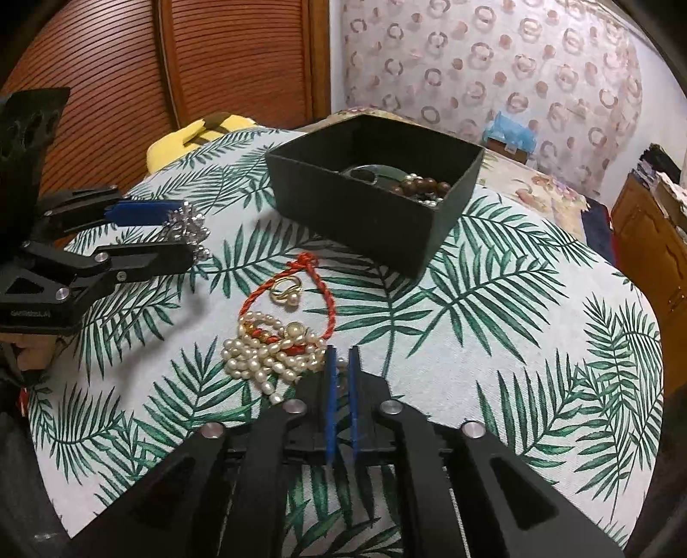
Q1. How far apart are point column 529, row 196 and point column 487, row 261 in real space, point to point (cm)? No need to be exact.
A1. 92 cm

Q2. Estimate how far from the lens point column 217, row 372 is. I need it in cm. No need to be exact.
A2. 13 cm

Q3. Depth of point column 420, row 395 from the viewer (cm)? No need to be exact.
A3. 12 cm

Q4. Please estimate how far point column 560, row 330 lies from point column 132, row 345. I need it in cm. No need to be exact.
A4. 29 cm

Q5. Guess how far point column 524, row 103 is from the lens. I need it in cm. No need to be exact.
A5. 113 cm

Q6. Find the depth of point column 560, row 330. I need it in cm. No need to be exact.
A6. 13 cm

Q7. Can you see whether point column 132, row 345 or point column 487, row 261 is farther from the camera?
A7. point column 487, row 261

